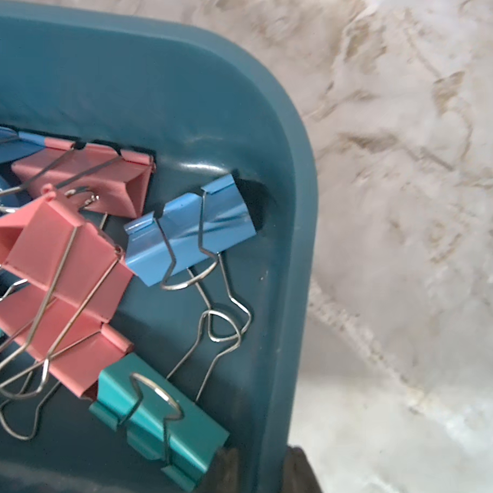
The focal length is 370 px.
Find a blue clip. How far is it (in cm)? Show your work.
Location: (226, 221)
Opposite edges: (125, 259), (245, 205)
Span in pixels = sqrt((245 - 125)**2 + (259 - 205)**2) = 132 px
Physical span ~ 5.0 cm
Distance from the camera = focal length * physical span / span in pixels = 370 * 5.0 / 132 = 14.0 cm
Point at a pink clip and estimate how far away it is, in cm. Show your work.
Location: (118, 185)
Opposite edges: (13, 162), (147, 188)
Span in pixels = sqrt((147 - 13)**2 + (188 - 162)**2) = 136 px
Physical span ~ 5.3 cm
Distance from the camera = focal length * physical span / span in pixels = 370 * 5.3 / 136 = 14.4 cm
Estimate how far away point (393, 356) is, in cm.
15.2
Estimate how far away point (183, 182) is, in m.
0.158
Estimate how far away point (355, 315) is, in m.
0.156
